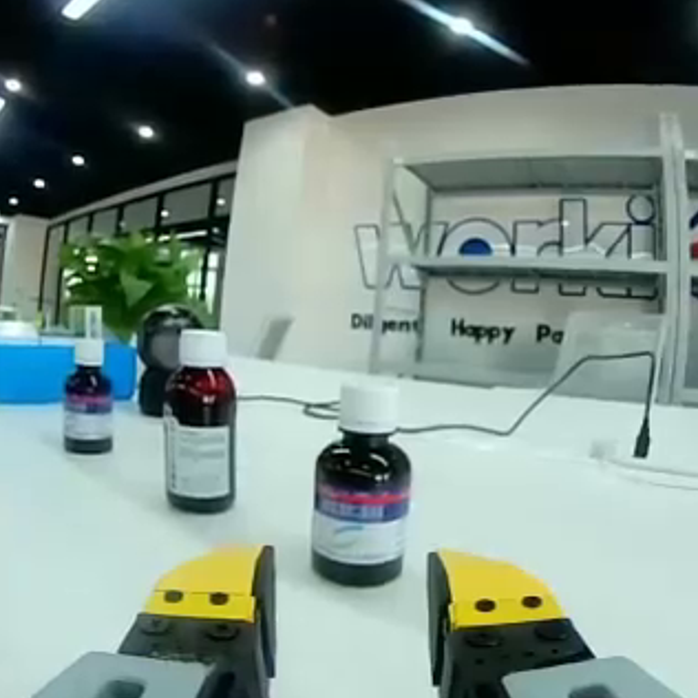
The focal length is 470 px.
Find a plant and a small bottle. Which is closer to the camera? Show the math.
Plant: at (131, 275), depth ≈ 83.7 cm
Small bottle: at (361, 469), depth ≈ 20.3 cm
Comparison: 20.3 < 83.7
Answer: small bottle
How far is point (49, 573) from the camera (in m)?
0.155
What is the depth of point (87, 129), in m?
3.942
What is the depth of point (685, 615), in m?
0.148
